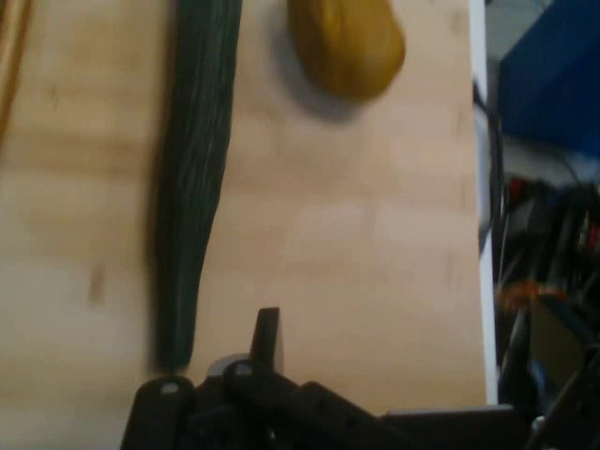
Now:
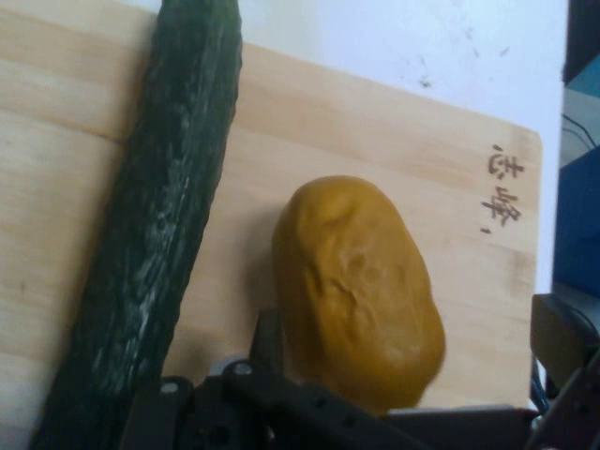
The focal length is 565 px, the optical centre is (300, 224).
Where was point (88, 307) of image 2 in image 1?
[180, 52]
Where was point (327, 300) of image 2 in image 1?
[324, 23]
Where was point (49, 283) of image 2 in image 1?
[146, 61]
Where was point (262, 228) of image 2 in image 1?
[275, 17]
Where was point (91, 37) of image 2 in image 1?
out of view
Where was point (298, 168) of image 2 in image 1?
out of view
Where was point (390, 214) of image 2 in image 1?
out of view
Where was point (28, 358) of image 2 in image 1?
[145, 104]
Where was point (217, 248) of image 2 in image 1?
[248, 32]
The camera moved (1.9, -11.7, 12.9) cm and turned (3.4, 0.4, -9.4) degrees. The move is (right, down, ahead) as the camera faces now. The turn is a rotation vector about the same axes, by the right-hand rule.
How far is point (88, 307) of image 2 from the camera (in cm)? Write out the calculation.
Match in image 1: (180, 52)
Lens distortion: small
Without the rotation = (180, 52) rotated by (-3.4, -0.4, 9.4) degrees = (205, 70)
Disparity in y = 70 - 307 = -237 px
Pixels from centre = 70 - 224 = -154 px
Depth = (focal length · move down - pixels from centre · move ahead) / disparity = (565 · (-11.7) - (-154) · 12.9) / (-237) = (-6610.5 - (-1986.6)) / (-237) = -4623.9 / (-237) = 19.5 cm
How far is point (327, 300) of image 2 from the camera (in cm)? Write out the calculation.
Match in image 1: (324, 23)
Lens distortion: small
Without the rotation = (324, 23) rotated by (-3.4, -0.4, 9.4) degrees = (349, 66)
Disparity in y = 66 - 300 = -234 px
Pixels from centre = 66 - 224 = -158 px
Depth = (focal length · move down - pixels from centre · move ahead) / disparity = (565 · (-11.7) - (-158) · 12.9) / (-234) = (-6610.5 - (-2038.2)) / (-234) = -4572.3 / (-234) = 19.5 cm
